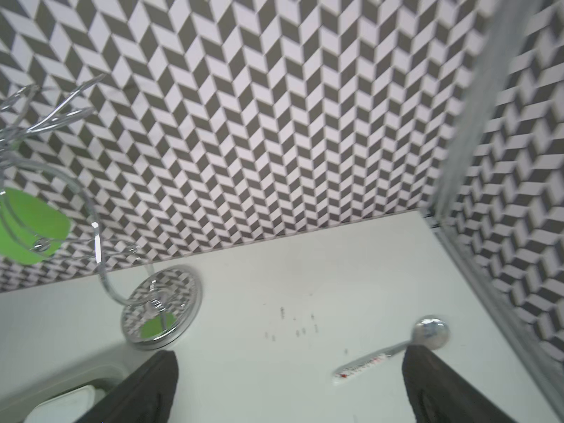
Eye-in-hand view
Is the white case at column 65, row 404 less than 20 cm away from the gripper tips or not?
No
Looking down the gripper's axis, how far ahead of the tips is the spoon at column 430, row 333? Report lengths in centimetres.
Around 18.0 cm forward.
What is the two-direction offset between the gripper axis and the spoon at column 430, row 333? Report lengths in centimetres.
Aligning the claw with the spoon at column 430, row 333 in the gripper's own frame takes 23.4 cm to the right and 21.0 cm down.
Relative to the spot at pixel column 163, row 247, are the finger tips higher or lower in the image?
In the image, the finger tips appear lower than the spot at pixel column 163, row 247.
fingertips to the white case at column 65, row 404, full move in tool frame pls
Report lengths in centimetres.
Move the gripper 27.8 cm to the left, 26.3 cm down and 11.5 cm forward.
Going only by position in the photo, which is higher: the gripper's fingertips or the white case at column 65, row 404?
The gripper's fingertips are higher in the photo.
